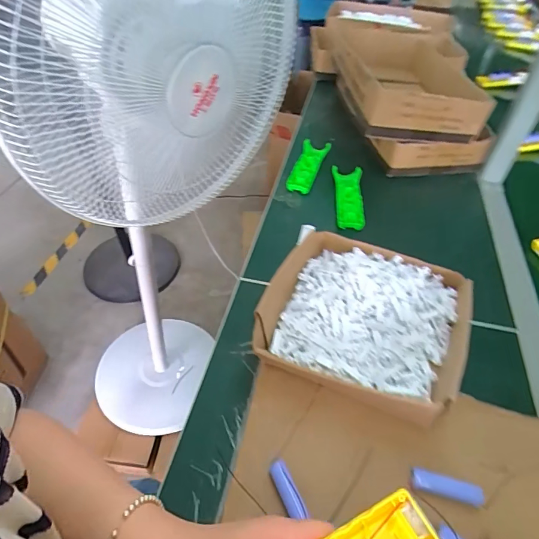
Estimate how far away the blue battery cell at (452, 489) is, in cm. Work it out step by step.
Edge pixels: (410, 476), (485, 498)
Actual size ≈ 7.7 cm
Size in the image = √((485 − 410)² + (498 − 476)²) = 78 px
Focal length ≈ 390 px
Distance from the camera = focal length × actual size / size in the image = 390 × 7.7 / 78 = 38.5 cm
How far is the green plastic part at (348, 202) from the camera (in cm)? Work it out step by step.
Edge pixels: (356, 167), (359, 230)
Actual size ≈ 11.8 cm
Size in the image = √((359 − 356)² + (230 − 167)²) = 63 px
Distance from the camera = focal length × actual size / size in the image = 390 × 11.8 / 63 = 73.0 cm
